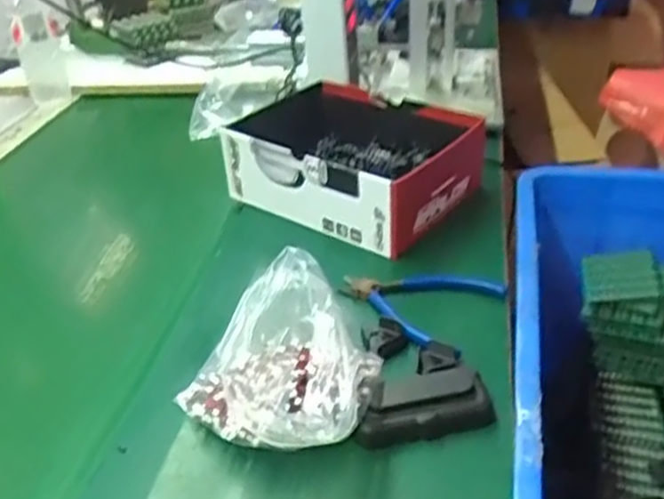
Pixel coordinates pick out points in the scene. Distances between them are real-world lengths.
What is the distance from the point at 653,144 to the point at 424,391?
1.65 meters

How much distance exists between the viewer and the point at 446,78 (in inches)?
42.03

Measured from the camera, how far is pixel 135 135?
1323 mm

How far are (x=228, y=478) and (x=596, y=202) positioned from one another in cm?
58.4

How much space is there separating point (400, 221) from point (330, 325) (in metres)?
0.23

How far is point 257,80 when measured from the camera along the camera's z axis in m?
1.18

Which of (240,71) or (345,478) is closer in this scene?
(345,478)

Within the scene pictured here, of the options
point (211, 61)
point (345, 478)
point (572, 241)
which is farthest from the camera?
point (211, 61)

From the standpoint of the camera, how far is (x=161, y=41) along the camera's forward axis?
1274 millimetres

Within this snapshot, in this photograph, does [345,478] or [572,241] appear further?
[572,241]

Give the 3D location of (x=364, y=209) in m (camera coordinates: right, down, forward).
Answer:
(0.033, -0.041, 0.706)

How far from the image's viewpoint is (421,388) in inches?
20.74

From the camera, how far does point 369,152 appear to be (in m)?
0.80

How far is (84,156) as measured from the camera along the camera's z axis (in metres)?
1.35

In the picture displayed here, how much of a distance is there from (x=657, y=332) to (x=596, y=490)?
0.19m

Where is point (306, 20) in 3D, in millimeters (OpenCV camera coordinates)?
(-34, -297, 902)

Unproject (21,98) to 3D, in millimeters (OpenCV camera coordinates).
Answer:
(-543, -265, 1221)

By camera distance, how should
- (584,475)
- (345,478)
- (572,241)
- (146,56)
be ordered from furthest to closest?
(146,56)
(572,241)
(584,475)
(345,478)

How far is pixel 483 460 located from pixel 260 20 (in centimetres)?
99.2

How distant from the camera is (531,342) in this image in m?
0.58

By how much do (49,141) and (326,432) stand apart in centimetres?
105.9

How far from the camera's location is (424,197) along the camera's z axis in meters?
0.72

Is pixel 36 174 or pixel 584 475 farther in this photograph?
pixel 36 174
